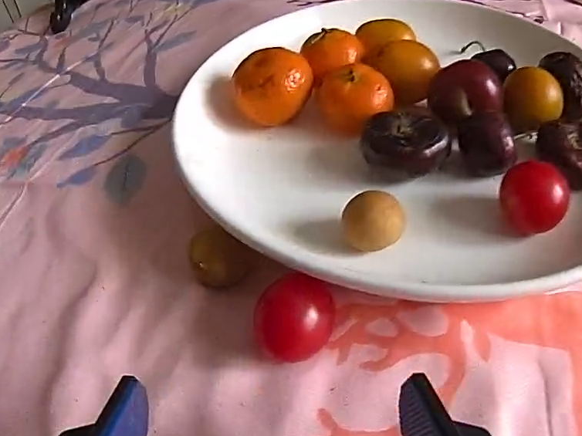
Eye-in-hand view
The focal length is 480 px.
> Scanning sideways across the image, starting from which edge, right or left, would the red tomato at (533, 196) turn up sooner?
right
> Would a coin placed midway between the red tomato at (533, 196) and the small tan fruit at (373, 219) be on the left of the small tan fruit at (373, 219) in the photo?
no
> If the yellowish fruit at (216, 256) were nudged slightly to the left from the camera's view, would the yellowish fruit at (216, 256) and the small tan fruit at (373, 219) end up further apart or closer together?
further apart
